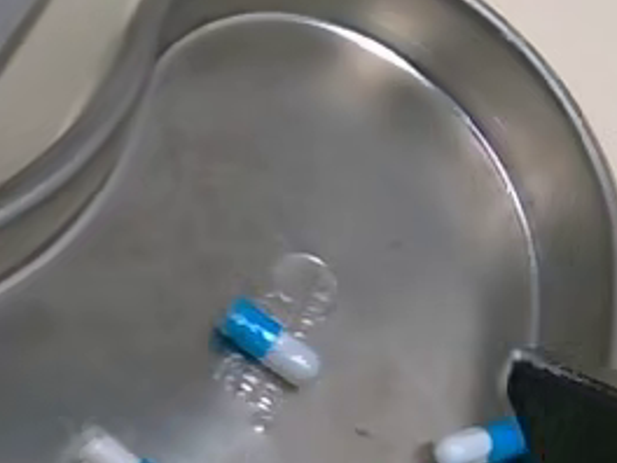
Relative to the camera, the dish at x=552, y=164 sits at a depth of 22.4 centimetres.
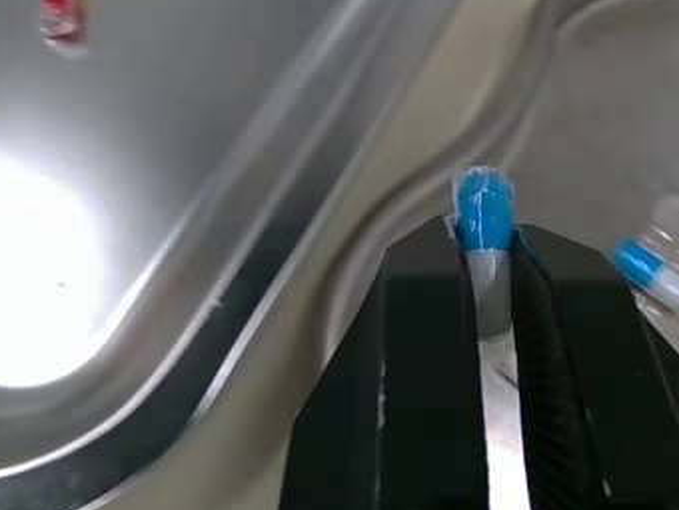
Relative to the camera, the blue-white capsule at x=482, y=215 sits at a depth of 9.9 centimetres.
